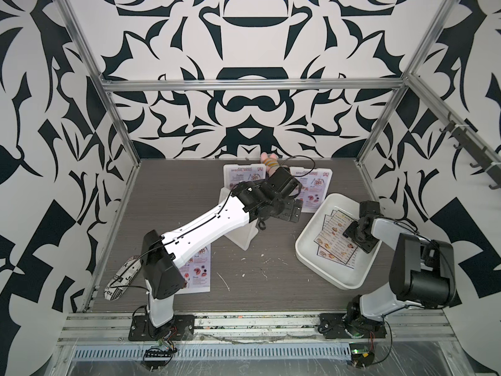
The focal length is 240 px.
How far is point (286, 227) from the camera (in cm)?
98.5
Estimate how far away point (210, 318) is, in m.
0.78
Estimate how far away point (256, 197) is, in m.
0.52
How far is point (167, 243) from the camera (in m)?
0.45
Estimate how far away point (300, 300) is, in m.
0.81
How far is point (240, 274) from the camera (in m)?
0.87
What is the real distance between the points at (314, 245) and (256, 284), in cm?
27.7
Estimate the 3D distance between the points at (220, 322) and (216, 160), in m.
0.76
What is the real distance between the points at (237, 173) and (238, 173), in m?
0.007
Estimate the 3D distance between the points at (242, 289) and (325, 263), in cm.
32.7
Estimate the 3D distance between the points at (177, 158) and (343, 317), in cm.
100.9
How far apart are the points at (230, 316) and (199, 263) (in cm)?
21.0
